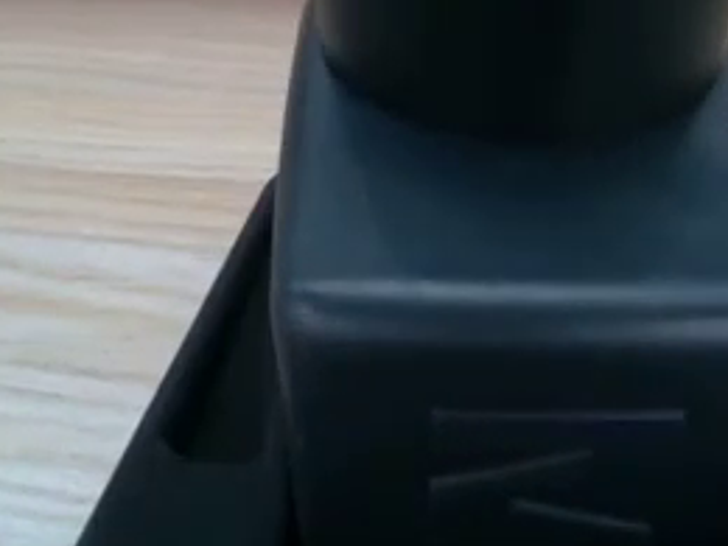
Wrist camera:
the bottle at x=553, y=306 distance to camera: 5.7 cm.
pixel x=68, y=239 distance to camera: 21.7 cm.
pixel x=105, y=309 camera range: 19.9 cm.
